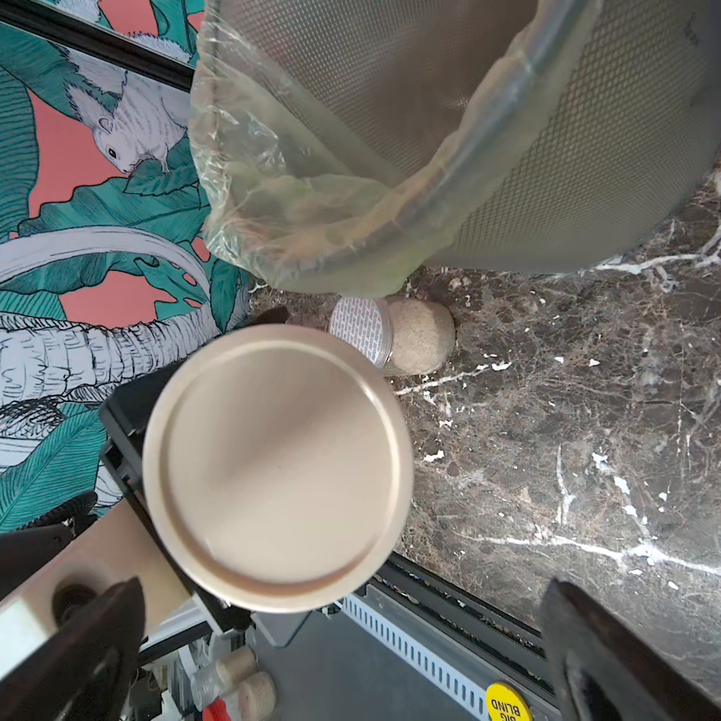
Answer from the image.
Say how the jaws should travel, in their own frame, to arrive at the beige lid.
Left: 1.9 cm, up: 1.4 cm, forward: 3.7 cm.

